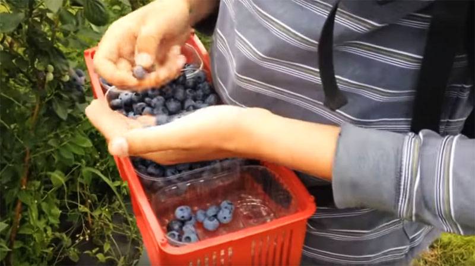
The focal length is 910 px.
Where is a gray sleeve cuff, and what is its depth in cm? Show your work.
Pixel: (367, 168)
Edge pixels: (364, 207), (370, 129)
Size in pixels = √((370 - 364)² + (207 - 129)²) = 78 px
True size ≈ 8.7 cm
Depth = focal length · true size / size in pixels = 910 · 8.7 / 78 = 101.5 cm
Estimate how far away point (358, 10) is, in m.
1.04
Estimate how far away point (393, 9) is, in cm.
101.5
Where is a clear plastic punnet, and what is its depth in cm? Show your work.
Pixel: (229, 187)
Edge pixels: (151, 201), (294, 195)
Size in pixels = √((294 - 151)² + (201 - 195)²) = 143 px
True size ≈ 18.9 cm
Depth = focal length · true size / size in pixels = 910 · 18.9 / 143 = 120.3 cm
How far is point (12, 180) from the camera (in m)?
1.63
